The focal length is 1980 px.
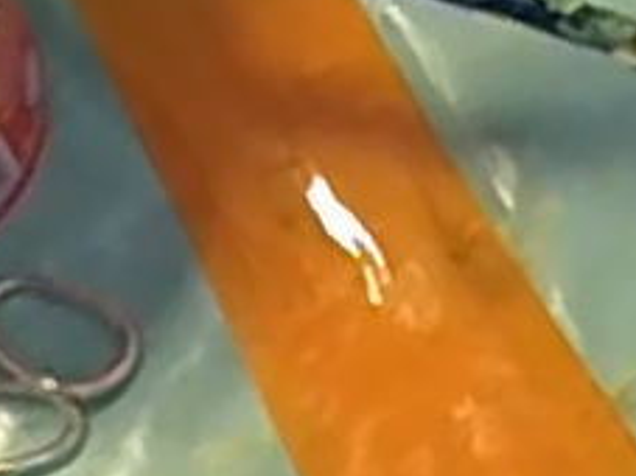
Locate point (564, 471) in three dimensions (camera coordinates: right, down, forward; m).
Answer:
(0.039, 0.037, 0.310)

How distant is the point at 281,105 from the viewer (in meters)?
0.340

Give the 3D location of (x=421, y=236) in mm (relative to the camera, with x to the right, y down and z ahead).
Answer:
(17, 0, 328)

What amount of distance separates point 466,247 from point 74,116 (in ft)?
0.237

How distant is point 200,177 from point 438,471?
0.065 metres

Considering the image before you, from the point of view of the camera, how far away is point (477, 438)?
1.027 feet

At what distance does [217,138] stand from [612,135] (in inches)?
2.64

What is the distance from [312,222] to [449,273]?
0.025 metres

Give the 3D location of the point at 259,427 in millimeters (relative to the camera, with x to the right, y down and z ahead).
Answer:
(-9, 30, 316)

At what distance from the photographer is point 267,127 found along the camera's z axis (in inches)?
13.30

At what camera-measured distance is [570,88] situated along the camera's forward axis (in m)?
0.336

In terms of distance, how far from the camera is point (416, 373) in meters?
0.318

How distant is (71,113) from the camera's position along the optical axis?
344 mm

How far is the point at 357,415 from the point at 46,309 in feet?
0.178

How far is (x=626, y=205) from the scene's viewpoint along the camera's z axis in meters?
0.328

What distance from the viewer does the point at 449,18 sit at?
13.52 inches

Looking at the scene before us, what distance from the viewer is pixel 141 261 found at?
331mm

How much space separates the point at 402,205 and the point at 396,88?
22 millimetres
